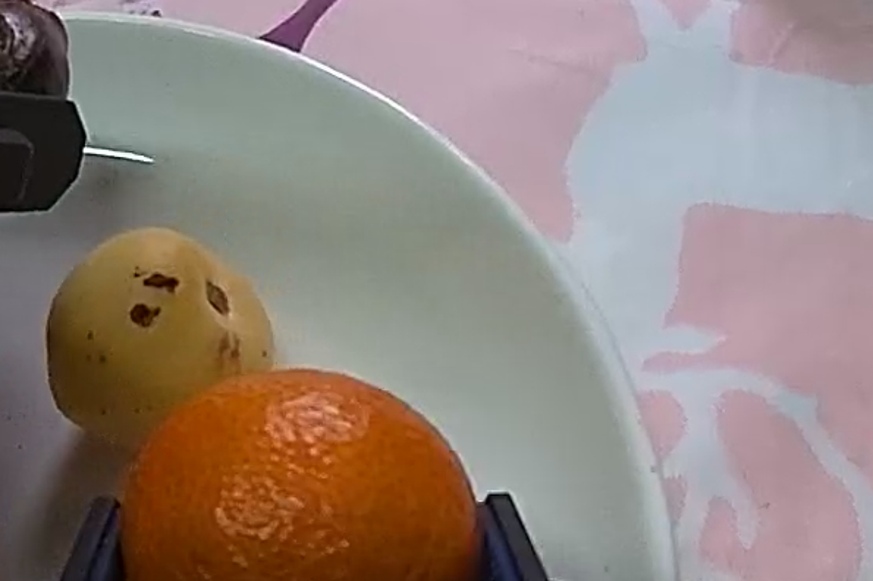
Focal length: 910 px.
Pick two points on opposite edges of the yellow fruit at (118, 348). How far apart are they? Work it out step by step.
Real size ≈ 3.7 cm
Opposite edges: (52, 391), (237, 272)
Apparent size = √((237 − 52)² + (391 − 272)²) = 220 px
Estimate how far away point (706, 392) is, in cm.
16.9
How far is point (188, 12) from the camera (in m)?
0.249
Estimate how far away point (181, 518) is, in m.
0.102
